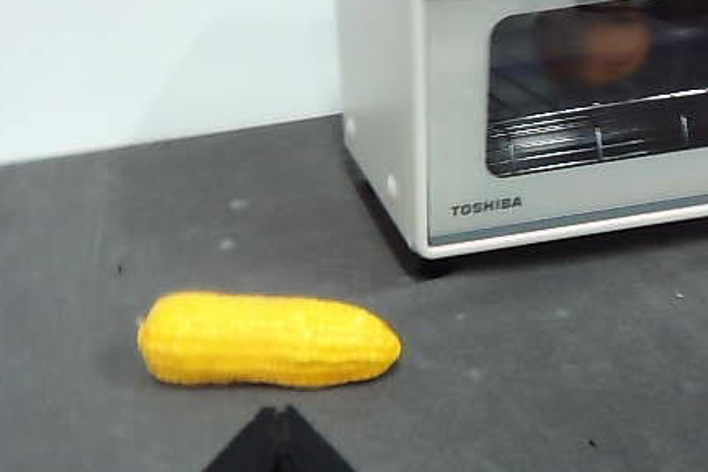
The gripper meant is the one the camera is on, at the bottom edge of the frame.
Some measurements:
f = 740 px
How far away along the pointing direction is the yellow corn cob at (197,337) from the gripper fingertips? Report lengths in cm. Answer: 23.4cm
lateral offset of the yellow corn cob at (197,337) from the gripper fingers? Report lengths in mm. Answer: Left: 41mm
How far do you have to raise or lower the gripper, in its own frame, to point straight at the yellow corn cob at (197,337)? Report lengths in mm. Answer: Down: 86mm
